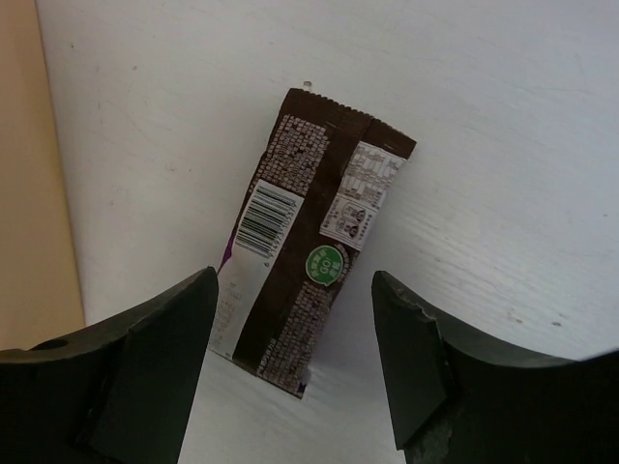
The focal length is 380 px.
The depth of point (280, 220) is 16.3 cm.
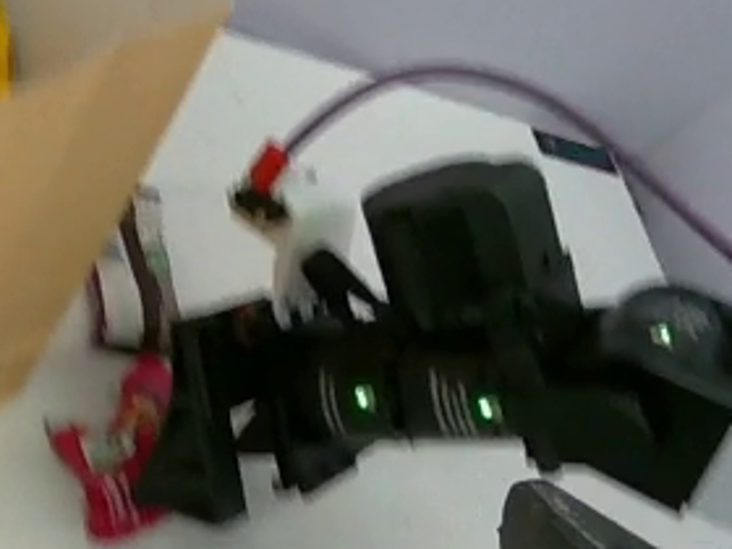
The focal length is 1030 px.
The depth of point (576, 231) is 95.0 cm.
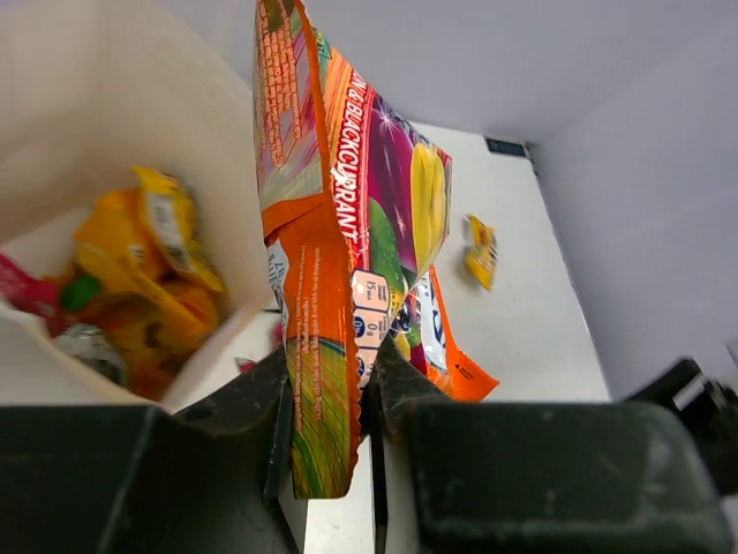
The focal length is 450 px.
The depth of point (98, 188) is 42.3 cm.
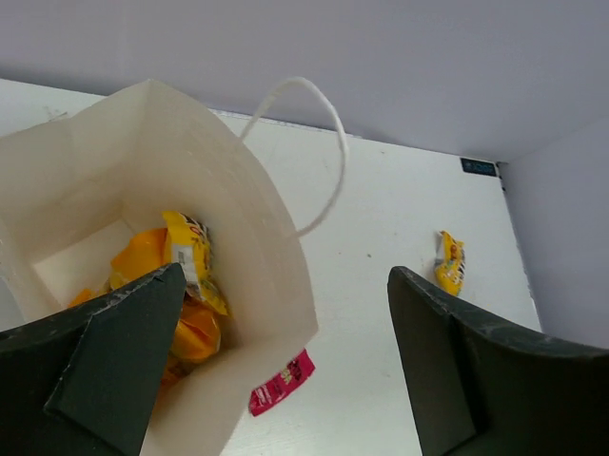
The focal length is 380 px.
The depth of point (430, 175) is 72.6 cm.
